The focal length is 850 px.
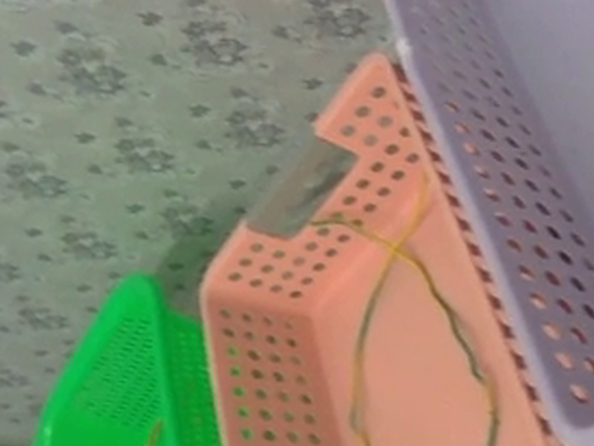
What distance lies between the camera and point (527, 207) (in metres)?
0.38

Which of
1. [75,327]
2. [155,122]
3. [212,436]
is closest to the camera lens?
[212,436]

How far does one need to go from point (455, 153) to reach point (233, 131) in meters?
0.31

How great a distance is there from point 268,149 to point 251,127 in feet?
0.09

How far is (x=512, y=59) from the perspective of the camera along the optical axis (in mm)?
478

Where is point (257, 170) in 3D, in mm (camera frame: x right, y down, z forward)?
(-31, -41, 705)

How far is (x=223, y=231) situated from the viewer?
75.9cm

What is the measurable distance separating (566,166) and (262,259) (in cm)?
20.6

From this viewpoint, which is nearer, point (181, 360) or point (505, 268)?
point (505, 268)

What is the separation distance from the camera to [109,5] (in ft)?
1.87

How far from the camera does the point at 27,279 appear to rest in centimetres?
76.4

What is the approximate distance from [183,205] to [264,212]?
0.22 m

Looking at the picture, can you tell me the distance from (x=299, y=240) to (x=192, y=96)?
0.16m

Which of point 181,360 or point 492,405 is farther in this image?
point 181,360

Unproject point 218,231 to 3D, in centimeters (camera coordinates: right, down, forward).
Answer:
(-6.8, 0.9, 75.7)

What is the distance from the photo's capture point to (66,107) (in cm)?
62.8

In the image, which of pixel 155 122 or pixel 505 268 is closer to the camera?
pixel 505 268

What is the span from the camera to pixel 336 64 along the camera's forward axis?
63.5 centimetres

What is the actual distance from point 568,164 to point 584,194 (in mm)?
21

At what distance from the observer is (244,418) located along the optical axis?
1.638ft

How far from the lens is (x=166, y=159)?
0.68m

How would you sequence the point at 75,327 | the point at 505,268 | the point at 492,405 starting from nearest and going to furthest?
the point at 505,268, the point at 492,405, the point at 75,327

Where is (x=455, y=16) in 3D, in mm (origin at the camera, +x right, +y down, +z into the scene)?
(87, -112, 477)
